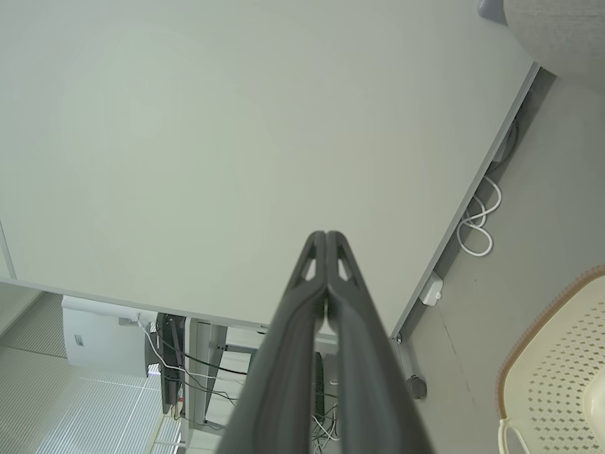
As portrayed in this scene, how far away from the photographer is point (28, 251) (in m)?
0.887

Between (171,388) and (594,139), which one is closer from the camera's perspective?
(594,139)

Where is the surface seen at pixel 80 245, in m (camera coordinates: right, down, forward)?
(-0.597, 0.050, 0.868)

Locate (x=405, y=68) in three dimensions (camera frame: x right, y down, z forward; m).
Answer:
(0.210, -0.326, 0.610)

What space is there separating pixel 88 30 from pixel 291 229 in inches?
22.98

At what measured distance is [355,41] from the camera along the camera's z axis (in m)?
0.590

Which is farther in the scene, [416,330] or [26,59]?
[416,330]

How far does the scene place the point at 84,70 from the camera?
0.637 meters

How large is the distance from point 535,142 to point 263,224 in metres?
0.678

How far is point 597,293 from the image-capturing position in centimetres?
33.6

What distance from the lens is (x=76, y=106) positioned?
0.674m

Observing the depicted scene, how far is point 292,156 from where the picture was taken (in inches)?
28.24

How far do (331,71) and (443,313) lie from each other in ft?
2.393

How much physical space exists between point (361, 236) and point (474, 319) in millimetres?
357

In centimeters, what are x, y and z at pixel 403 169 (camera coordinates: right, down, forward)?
(24.0, -13.7, 72.2)

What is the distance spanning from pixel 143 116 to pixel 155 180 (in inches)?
5.83

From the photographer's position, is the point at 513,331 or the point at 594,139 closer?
the point at 594,139

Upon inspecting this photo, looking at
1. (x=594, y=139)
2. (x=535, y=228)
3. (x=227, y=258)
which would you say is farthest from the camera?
(x=227, y=258)

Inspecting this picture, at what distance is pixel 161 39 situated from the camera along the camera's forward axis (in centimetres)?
60.3

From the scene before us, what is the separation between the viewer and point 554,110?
0.606 metres

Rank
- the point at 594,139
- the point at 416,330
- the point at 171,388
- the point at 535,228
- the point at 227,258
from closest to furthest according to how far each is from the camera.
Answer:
the point at 594,139, the point at 535,228, the point at 227,258, the point at 416,330, the point at 171,388

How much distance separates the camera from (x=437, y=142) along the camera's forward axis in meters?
0.684

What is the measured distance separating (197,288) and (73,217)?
36.4 cm
